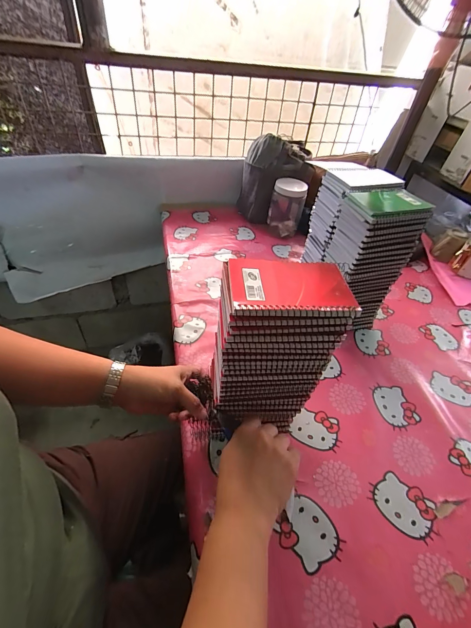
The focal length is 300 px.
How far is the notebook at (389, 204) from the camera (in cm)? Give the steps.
Edges: (344, 199), (433, 207)
Actual size ≈ 16.0 cm
Size in the image = sqrt((433 - 344)^2 + (207 - 199)^2) = 89 px
Depth = focal length * actual size / size in the image = 300 * 16.0 / 89 = 53.9 cm
